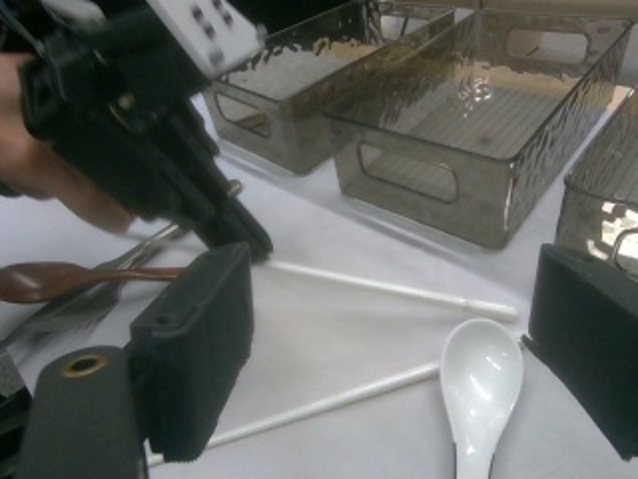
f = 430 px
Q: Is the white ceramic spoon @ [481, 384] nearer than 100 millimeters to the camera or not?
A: No.
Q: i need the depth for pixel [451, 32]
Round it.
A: 43 centimeters.
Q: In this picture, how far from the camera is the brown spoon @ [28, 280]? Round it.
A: 32 centimeters.
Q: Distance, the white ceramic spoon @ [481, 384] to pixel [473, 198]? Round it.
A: 12 centimeters.
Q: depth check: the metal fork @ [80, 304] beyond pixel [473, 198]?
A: Yes.
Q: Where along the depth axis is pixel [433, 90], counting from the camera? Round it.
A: 45 centimeters.
